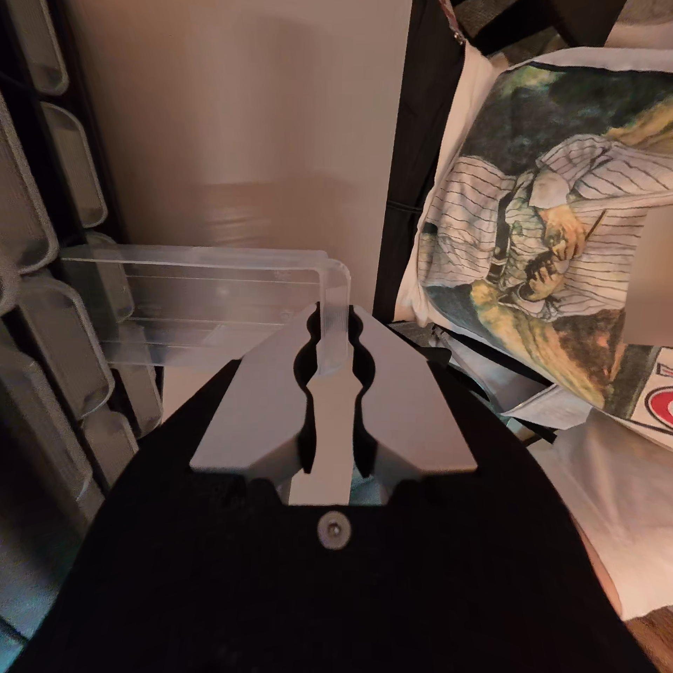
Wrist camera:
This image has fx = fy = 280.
**distance from camera to the point at <196, 121>?**
Approximately 20.0 cm

**Need the farther of the point at <595, 563> and the point at <464, 337> from the camera.**
The point at <464, 337>

**Distance of the point at <285, 58> relative to the point at <196, 121>?**
Approximately 8.0 cm

**Camera-to-point at <353, 14> range?**
Approximately 21.1 cm

**Can you tell how far the point at <270, 66> is from the camera?**
Approximately 20.4 cm

**I'm wondering how far the point at <595, 563> is from the point at <324, 487>.**
Approximately 34.7 cm

